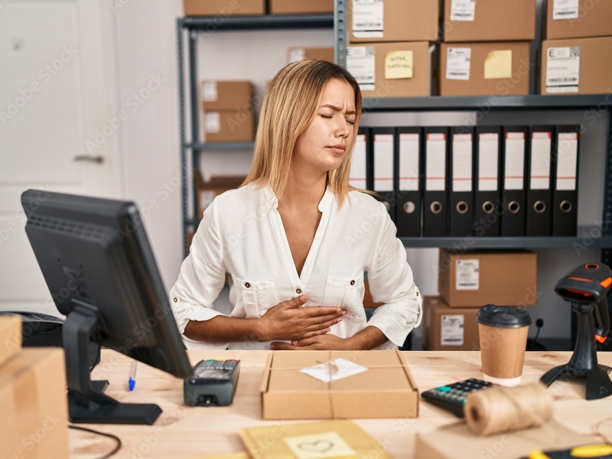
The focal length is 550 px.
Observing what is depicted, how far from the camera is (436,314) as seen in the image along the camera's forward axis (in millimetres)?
2004

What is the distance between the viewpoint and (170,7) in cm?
278

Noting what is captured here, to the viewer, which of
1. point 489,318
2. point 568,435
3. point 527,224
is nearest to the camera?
point 568,435

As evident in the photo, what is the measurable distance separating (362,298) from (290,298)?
21 cm

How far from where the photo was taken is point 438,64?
1.95 meters

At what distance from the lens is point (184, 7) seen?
8.05 feet

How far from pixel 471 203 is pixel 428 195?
0.52 ft

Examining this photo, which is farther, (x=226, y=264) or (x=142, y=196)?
(x=142, y=196)

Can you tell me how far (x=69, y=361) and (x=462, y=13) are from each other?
1669 millimetres

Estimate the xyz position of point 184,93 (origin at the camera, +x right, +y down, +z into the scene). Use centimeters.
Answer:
(-62, -69, 279)

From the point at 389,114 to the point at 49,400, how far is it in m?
2.03

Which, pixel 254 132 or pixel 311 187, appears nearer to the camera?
pixel 311 187

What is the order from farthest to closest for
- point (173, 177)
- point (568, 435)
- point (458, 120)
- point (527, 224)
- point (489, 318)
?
point (173, 177) > point (458, 120) > point (527, 224) > point (489, 318) > point (568, 435)

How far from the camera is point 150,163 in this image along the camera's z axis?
2911 millimetres

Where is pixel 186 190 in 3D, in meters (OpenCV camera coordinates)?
(-0.59, -0.19, 2.70)

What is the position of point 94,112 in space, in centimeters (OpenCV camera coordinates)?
(-113, -63, 292)

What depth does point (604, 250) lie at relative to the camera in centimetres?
225

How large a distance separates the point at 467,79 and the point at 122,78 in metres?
1.83

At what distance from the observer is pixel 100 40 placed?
2866 millimetres

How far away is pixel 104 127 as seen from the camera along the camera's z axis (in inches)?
115

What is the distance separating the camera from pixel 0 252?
3.00 metres

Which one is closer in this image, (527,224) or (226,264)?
(226,264)

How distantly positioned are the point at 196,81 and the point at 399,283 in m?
1.81
